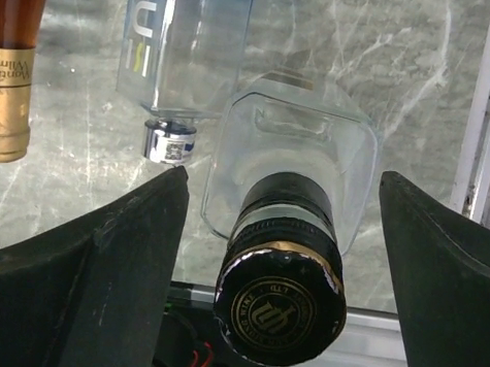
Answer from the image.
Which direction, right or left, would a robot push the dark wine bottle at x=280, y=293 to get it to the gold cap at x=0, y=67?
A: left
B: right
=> A
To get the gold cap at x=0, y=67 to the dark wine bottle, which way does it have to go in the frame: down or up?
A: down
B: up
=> A
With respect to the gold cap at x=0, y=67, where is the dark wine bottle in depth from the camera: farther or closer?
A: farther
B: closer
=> B
